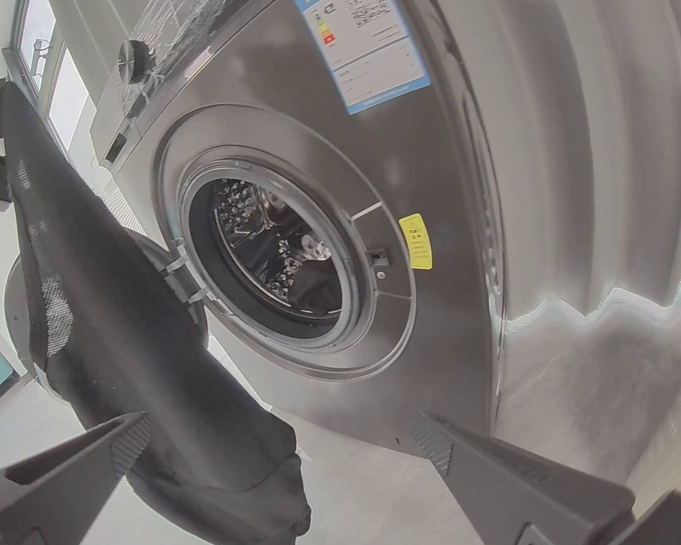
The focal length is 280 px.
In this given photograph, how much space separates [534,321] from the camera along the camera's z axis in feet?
2.243

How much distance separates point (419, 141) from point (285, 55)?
0.129 m

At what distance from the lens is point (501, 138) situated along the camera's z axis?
50.0cm

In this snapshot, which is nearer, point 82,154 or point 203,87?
point 203,87

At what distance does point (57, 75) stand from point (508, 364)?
2.933m

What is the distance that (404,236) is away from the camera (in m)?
0.254

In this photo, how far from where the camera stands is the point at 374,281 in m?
0.312

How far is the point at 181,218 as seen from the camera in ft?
1.331

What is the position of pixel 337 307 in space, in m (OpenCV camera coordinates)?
(-0.005, 0.062, 0.505)

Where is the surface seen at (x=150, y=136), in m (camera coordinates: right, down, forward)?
(-0.260, -0.196, 0.317)

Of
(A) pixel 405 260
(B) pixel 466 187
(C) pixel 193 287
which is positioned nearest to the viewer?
(B) pixel 466 187

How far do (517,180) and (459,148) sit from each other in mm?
457

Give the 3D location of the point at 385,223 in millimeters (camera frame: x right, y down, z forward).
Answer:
(42, -45, 262)

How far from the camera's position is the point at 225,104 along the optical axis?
0.809 feet

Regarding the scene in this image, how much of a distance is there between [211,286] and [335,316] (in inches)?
9.37

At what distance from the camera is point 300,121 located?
0.229m

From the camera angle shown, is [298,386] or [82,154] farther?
[82,154]

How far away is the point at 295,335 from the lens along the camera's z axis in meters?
0.473

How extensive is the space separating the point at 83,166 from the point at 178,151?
241.9cm

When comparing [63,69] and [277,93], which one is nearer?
[277,93]

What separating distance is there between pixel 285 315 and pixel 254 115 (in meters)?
0.363

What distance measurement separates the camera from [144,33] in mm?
218

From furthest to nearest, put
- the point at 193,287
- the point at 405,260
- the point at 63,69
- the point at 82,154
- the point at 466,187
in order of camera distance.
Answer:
the point at 82,154 → the point at 63,69 → the point at 193,287 → the point at 405,260 → the point at 466,187
